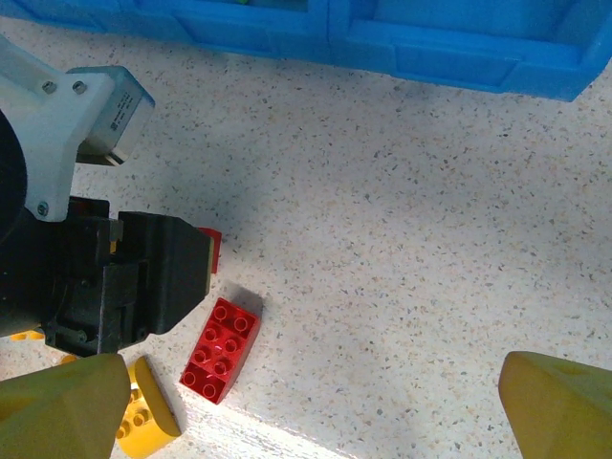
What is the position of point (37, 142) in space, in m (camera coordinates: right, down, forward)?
(-0.110, -0.037, 0.151)

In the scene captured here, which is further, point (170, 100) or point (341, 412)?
point (170, 100)

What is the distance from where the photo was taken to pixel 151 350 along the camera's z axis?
0.28 m

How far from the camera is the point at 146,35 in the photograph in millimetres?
296

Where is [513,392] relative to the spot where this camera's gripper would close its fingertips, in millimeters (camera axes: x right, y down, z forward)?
(48, 3, -5)

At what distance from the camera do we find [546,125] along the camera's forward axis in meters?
0.25

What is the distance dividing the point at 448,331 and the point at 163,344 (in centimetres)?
20.3

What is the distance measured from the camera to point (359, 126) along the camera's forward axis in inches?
10.82

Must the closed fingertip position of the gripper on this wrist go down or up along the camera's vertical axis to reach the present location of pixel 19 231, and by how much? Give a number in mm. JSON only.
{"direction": "up", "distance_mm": 35}

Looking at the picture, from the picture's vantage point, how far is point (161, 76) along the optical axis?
314 mm

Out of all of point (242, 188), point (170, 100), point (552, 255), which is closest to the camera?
point (552, 255)

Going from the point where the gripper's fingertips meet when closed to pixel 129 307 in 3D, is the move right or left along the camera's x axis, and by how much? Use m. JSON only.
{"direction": "left", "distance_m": 0.082}

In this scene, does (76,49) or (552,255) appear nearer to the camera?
(552,255)

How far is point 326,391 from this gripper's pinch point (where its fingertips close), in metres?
0.17

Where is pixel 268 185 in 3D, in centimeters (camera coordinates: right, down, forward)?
(-2.9, -3.6, 28.1)

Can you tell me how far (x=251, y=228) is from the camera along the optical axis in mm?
278

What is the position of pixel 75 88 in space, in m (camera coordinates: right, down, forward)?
(-0.103, -0.064, 0.164)

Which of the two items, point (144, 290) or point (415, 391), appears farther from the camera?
point (415, 391)

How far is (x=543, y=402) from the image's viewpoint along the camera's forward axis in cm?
7.7

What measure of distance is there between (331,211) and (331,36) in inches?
4.45

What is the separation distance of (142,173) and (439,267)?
0.787 ft

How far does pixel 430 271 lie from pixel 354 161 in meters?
0.09

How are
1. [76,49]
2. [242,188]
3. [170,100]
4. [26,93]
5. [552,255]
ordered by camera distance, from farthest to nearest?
[76,49]
[170,100]
[242,188]
[552,255]
[26,93]

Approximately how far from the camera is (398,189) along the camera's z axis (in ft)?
0.86

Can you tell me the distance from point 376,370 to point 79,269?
184 mm

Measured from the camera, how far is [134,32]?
11.58 inches

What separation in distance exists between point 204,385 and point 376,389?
0.11m
